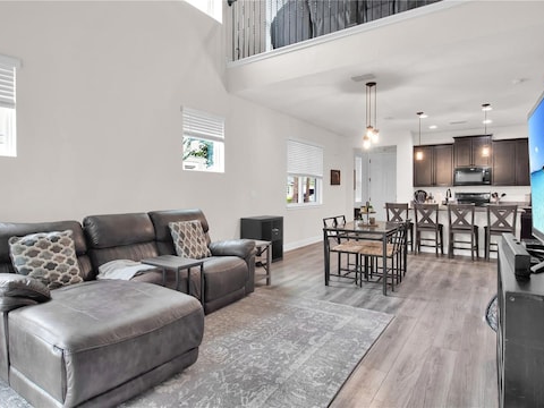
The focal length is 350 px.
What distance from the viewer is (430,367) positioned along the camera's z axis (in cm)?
236

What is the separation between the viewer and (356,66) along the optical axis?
4.27 m

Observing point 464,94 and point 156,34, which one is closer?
point 156,34

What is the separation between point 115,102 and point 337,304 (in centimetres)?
318

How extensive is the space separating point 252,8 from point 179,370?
217 inches

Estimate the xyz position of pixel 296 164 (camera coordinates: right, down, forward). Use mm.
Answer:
(474, -795, 7143)

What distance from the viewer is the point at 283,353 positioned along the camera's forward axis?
8.13 feet

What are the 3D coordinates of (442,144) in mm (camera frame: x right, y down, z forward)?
(4040, -1422, 8690)

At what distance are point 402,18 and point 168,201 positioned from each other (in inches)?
133

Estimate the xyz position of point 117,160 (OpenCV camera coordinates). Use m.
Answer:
(-1.72, -0.48, 3.72)

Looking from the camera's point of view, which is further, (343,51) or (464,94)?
(464,94)

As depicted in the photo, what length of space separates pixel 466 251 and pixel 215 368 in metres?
5.56

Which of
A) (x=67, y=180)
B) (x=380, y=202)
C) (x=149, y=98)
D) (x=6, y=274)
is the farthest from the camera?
(x=380, y=202)

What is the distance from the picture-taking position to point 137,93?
3.93m

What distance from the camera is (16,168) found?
2.87 m

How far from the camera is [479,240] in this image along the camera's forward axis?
6.20 metres

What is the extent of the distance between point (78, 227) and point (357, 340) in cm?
254

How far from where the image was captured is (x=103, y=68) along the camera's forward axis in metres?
3.57

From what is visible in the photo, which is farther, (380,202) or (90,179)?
(380,202)

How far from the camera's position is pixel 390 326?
9.99 ft

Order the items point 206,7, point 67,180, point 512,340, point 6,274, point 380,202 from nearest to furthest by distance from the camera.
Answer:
point 512,340, point 6,274, point 67,180, point 206,7, point 380,202

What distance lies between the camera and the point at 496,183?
8.21m

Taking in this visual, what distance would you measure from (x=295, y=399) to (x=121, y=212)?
2772mm
